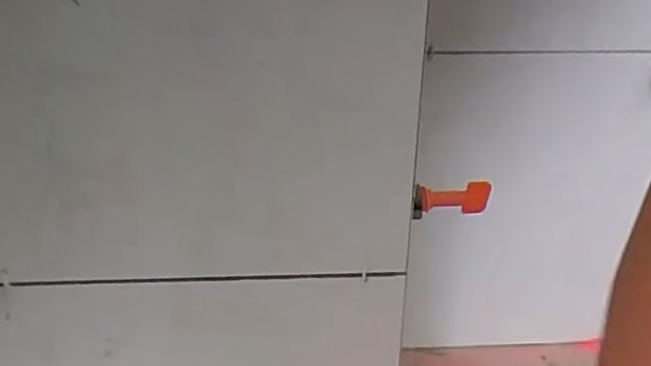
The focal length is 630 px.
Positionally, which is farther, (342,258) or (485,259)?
(485,259)

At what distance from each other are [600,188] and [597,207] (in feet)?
0.088

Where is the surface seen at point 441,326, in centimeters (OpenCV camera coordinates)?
(15.9, 19.6, 86.8)

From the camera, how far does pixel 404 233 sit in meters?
0.445

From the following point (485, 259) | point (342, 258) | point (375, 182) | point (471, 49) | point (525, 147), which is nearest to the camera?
point (375, 182)

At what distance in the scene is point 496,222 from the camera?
2.644 ft

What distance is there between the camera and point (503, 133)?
2.405ft

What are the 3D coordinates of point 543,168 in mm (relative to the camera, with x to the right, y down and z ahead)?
(265, -18, 769)

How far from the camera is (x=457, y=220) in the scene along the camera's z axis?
80.8 cm

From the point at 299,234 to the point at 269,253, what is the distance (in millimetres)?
27

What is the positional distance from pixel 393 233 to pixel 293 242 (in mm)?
72

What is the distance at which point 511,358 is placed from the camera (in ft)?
2.746

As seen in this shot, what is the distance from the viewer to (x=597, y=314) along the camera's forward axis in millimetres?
843

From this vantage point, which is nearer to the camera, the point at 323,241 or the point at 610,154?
the point at 323,241

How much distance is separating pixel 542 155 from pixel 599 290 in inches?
8.61

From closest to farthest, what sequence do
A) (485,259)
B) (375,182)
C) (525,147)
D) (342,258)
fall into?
(375,182) → (342,258) → (525,147) → (485,259)

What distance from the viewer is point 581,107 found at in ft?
2.371

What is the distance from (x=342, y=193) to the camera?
1.390ft

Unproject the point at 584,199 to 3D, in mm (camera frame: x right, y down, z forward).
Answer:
(325, 21, 796)

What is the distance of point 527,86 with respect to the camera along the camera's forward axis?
70.4 cm

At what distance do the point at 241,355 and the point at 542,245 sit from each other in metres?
0.578

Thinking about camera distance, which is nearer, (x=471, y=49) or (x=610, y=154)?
(x=471, y=49)

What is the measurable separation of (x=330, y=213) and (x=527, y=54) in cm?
36.3
